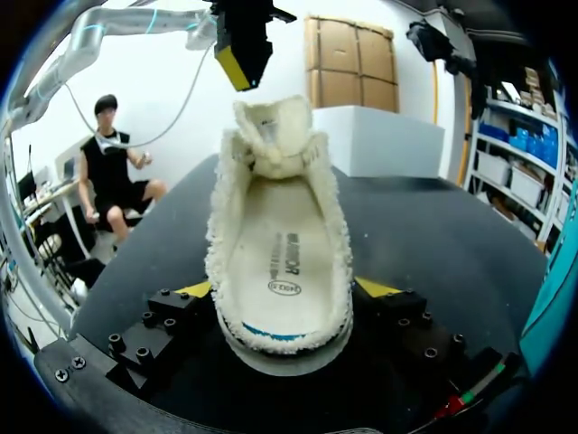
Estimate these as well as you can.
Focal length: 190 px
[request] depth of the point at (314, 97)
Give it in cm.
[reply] 121.0 cm.
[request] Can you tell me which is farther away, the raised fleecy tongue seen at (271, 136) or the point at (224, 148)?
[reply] The raised fleecy tongue seen at (271, 136) is further.
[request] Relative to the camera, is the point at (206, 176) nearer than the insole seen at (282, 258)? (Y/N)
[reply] N
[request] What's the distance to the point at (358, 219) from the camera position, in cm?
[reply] Looks like 21.9 cm.
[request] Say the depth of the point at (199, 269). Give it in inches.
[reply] Maybe 5.7 in.
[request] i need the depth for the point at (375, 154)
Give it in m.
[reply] Maybe 0.349 m.
